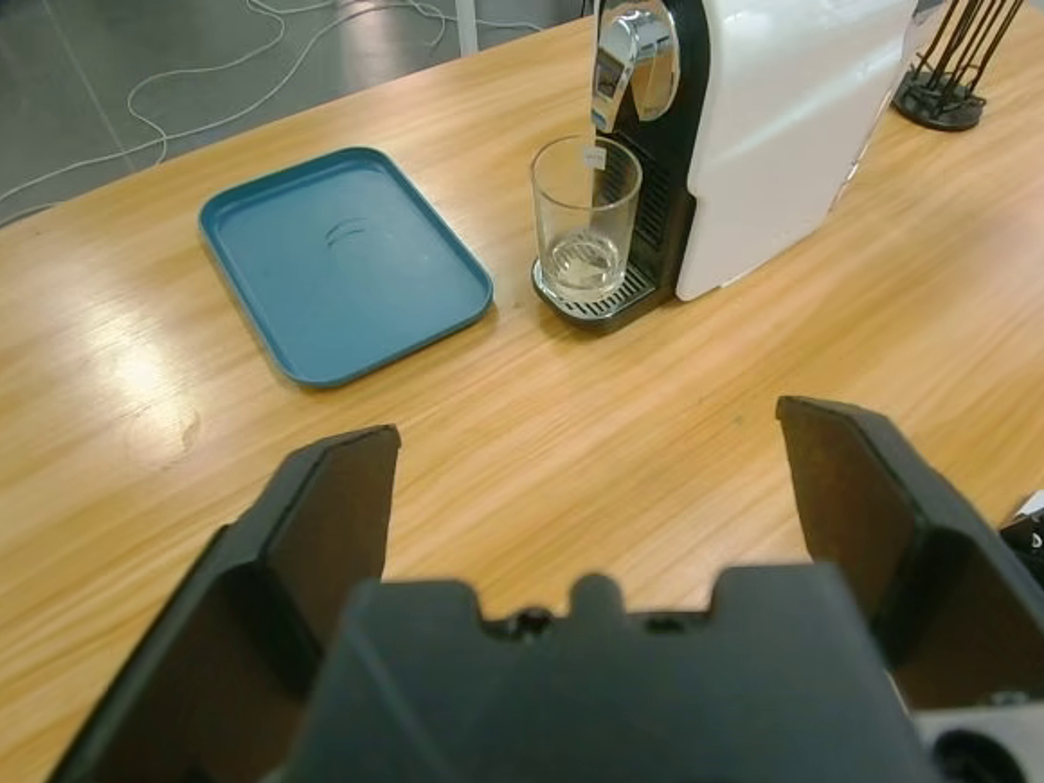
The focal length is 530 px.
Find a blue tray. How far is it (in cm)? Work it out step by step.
Pixel: (346, 270)
Opposite edges: (245, 308), (436, 212)
Size in pixels = √((436 - 245)² + (308 - 212)²) = 214 px
Real size ≈ 17.3 cm
Distance from the camera = focal length × real size / size in pixels = 530 × 17.3 / 214 = 42.8 cm
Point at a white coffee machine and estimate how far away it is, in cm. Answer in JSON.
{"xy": [746, 103], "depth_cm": 29.8}
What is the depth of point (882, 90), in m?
0.378
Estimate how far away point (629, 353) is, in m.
0.414
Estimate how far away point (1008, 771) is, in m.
0.046
